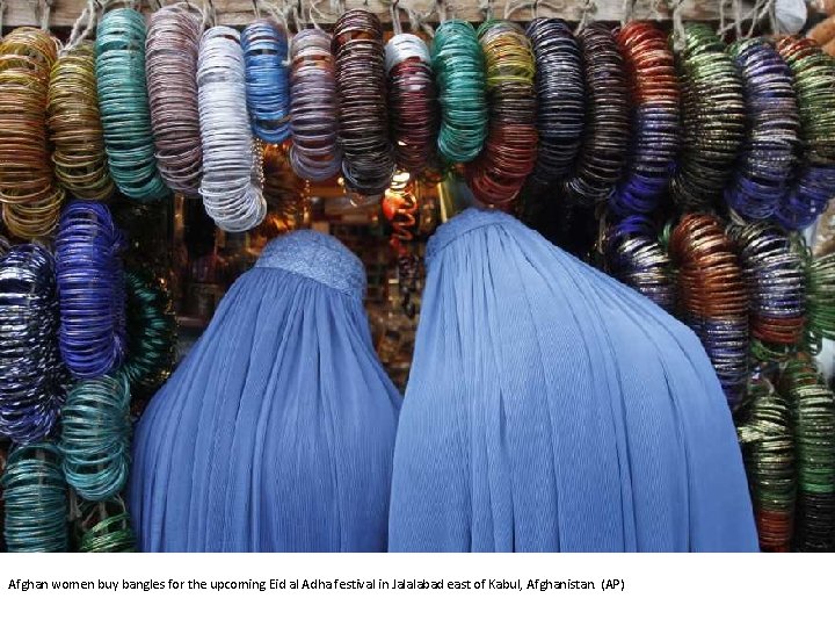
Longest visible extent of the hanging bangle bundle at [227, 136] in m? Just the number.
0.28

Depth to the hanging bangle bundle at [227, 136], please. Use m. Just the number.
1.36

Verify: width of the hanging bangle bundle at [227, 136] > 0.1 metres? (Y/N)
N

